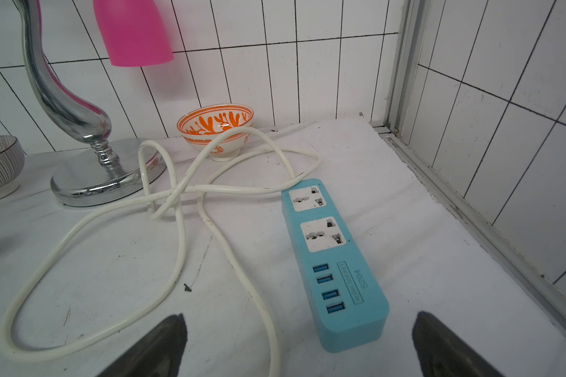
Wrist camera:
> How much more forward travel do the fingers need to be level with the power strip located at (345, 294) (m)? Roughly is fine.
0.06
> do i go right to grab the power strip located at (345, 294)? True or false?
True
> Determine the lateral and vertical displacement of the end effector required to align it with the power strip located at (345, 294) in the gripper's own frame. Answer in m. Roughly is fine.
right 0.03 / down 0.05
